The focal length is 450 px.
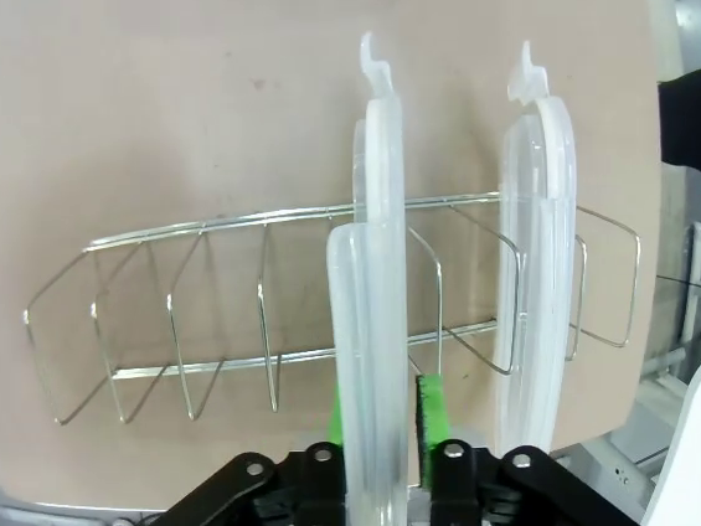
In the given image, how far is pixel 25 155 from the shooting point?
23.0 cm

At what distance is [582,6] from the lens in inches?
10.13

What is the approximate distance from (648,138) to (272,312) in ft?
1.01

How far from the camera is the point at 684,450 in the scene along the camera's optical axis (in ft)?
1.30

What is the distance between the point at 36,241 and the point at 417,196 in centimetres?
24.9

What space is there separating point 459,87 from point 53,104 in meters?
0.26

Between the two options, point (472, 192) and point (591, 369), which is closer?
point (472, 192)

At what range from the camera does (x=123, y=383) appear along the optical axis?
27.3 cm

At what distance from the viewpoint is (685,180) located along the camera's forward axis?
1.28 m

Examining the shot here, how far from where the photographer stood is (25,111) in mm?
223

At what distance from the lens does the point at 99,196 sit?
0.24 meters

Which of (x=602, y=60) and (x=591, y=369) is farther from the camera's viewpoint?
(x=591, y=369)

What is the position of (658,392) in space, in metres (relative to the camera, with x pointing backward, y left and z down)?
(-1.421, -1.202, 0.507)

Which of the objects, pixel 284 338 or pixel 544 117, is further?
pixel 284 338

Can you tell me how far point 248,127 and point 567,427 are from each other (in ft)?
1.11

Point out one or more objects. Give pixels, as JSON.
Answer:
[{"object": "wire rack", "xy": [210, 315]}, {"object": "clear lid", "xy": [376, 267]}]

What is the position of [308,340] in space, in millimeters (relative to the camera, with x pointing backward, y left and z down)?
(-283, 27, 49)

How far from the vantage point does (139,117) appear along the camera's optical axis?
238 millimetres
